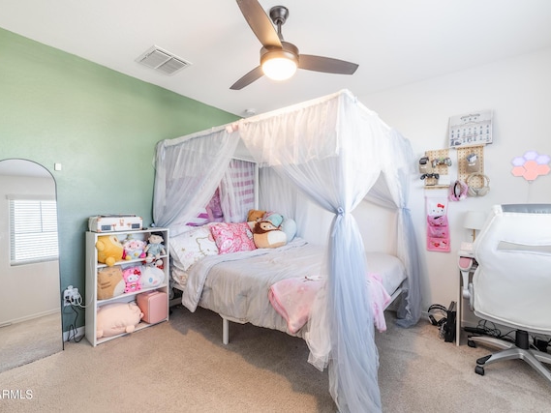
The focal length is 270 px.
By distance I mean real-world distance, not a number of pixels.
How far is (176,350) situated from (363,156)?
2283mm

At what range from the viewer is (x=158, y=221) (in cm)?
317

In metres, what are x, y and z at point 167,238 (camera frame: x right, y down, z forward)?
(-1.22, 0.36, 2.99)

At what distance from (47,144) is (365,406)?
10.7 ft

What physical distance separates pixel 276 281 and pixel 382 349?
3.92 ft

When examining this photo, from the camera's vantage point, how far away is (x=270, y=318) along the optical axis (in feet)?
6.57

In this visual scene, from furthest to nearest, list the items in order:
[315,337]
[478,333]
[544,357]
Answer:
[478,333], [544,357], [315,337]

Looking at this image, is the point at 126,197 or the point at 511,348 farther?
the point at 126,197

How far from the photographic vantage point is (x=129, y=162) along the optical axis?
301cm

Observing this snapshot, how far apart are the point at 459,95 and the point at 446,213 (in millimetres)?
1298

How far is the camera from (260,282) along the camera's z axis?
2.14 meters

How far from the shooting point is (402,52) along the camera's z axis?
2558 millimetres

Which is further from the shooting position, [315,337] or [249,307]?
[249,307]

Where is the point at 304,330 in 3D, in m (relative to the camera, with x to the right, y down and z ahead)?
(0.20, 0.85, 1.83)

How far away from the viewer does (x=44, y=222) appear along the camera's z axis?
241 centimetres

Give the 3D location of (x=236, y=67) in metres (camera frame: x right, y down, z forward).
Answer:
(-0.41, -1.47, 2.80)

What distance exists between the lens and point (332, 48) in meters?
2.49

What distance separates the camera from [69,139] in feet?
8.45

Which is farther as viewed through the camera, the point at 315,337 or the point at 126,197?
the point at 126,197

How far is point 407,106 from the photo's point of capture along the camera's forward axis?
3240mm

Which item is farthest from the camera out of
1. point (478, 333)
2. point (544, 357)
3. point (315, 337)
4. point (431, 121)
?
point (431, 121)

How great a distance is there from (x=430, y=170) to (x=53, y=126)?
3916 mm

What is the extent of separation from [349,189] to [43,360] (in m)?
2.85
